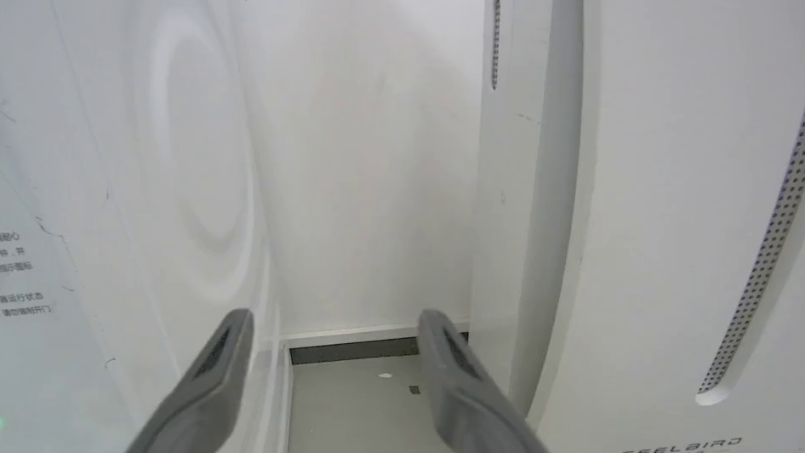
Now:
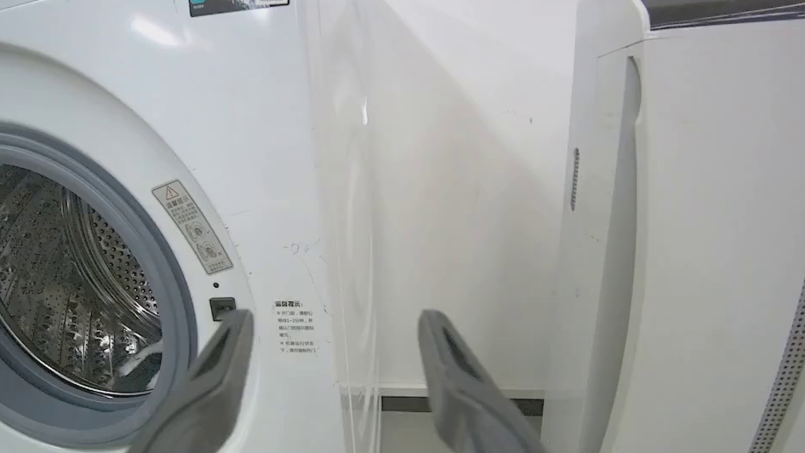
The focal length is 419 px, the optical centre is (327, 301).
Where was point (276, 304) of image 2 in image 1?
out of view
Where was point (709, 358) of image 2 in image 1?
[670, 265]
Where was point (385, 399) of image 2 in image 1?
[295, 352]
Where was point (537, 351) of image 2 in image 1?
[460, 279]
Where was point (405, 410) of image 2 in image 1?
[319, 361]
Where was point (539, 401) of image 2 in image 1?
[465, 334]
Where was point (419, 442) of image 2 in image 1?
[336, 395]
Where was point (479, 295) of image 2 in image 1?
[392, 218]
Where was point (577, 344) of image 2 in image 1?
[505, 264]
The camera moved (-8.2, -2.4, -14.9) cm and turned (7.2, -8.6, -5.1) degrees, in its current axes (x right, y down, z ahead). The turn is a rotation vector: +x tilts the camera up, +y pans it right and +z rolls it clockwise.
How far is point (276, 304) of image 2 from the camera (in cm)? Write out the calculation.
Same point in image 1: out of view, so can't triangulate
Estimated depth ≈ 33.4 cm
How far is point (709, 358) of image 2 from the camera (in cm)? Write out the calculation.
Same point in image 1: (670, 265)
Lens distortion: too large to triangulate
Estimated depth ≈ 44.7 cm
